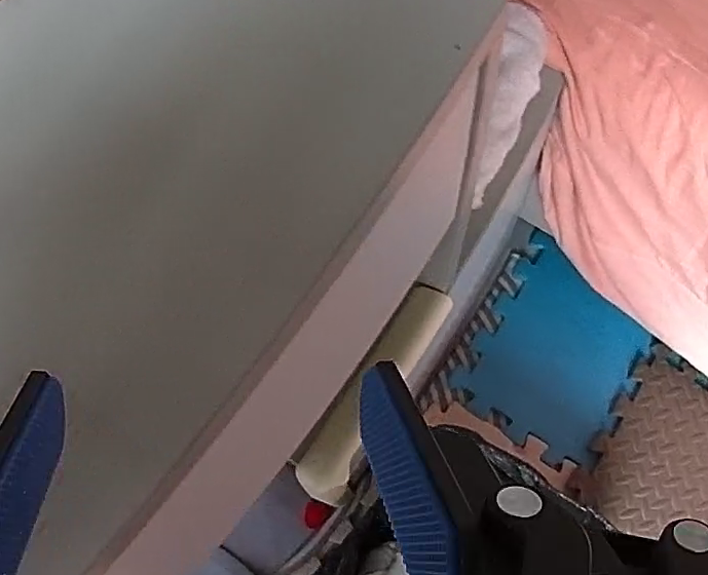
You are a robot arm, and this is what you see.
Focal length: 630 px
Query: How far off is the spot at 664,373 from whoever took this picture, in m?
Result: about 0.909 metres
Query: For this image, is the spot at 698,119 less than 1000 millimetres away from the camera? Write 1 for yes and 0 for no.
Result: 1
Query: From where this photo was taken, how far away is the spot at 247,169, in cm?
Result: about 21.7 centimetres
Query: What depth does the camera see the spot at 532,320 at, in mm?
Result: about 964 millimetres
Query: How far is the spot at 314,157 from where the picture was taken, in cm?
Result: about 21.8 centimetres
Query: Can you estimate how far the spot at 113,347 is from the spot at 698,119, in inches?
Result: about 23.9 inches
